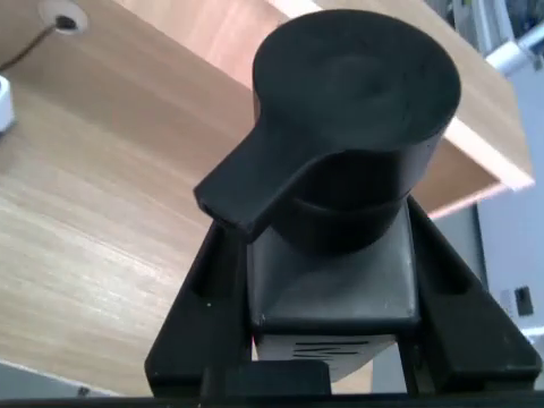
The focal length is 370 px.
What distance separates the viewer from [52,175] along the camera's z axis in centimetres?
36.4

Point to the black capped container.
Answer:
(356, 125)

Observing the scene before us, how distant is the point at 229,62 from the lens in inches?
20.19

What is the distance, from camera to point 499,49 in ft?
7.54

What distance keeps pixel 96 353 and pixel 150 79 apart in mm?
313

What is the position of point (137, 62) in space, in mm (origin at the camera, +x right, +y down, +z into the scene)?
(-167, -174, 457)

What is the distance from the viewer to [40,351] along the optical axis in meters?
0.31

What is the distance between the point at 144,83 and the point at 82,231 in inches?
7.88

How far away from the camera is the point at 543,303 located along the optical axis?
1598 millimetres

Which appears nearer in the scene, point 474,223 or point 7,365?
point 7,365

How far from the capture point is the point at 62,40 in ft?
1.38

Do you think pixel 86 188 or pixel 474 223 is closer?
pixel 86 188

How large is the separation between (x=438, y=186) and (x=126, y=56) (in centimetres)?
45.2

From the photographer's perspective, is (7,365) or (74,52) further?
(74,52)

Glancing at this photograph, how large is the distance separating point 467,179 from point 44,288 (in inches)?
19.47

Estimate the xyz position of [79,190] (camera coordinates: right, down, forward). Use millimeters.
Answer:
(-192, -13, 370)

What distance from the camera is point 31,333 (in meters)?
0.31

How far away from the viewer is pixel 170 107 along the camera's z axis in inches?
18.01
